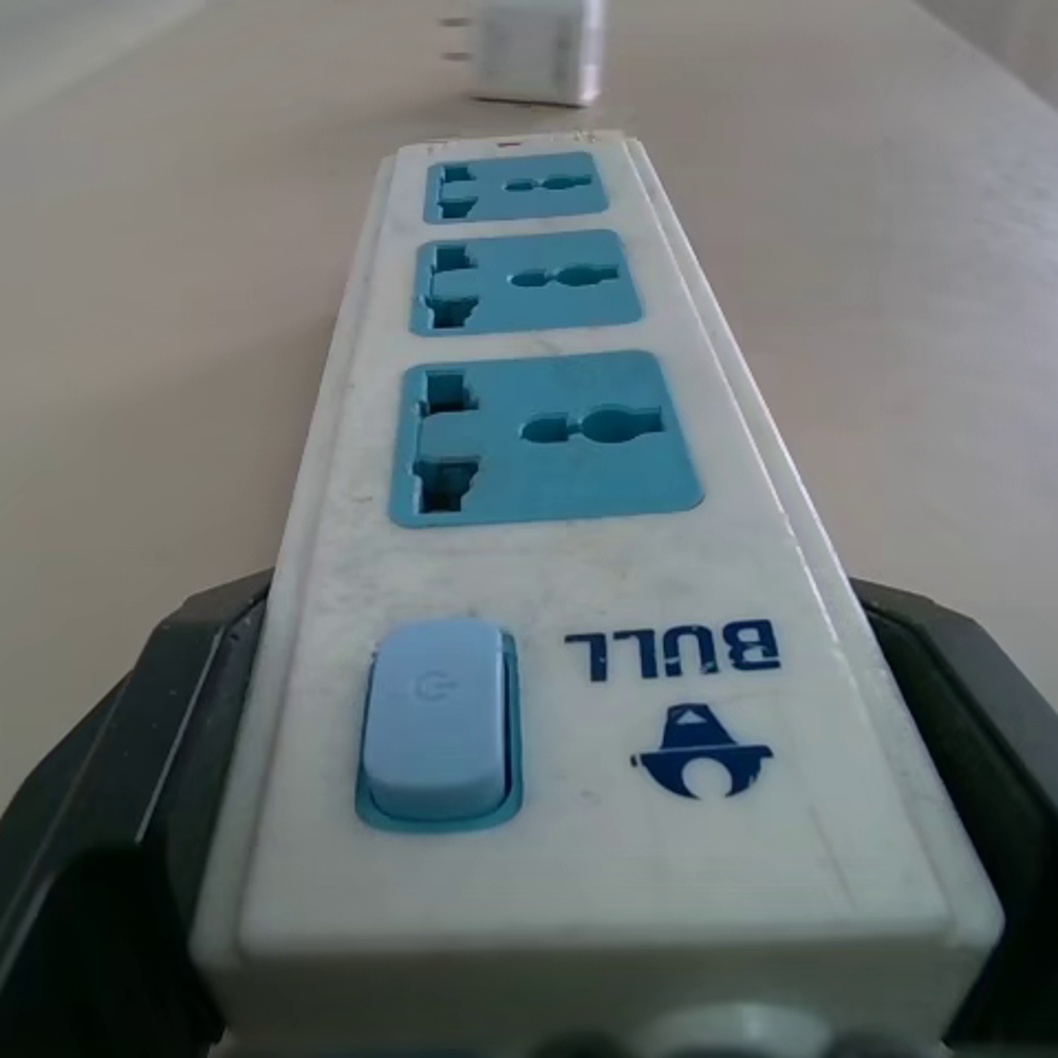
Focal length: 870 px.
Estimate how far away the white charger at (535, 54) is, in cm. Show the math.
Physical span ≈ 4.6 cm
Opposite edges: (470, 54), (602, 54)
Span in the image = 602 − 470 = 132 px
Distance = focal length × physical span ÷ span in the image = 870 × 4.6 ÷ 132 = 30.3 cm
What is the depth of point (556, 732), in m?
0.070
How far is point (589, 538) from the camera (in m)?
0.086
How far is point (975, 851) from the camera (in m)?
0.063
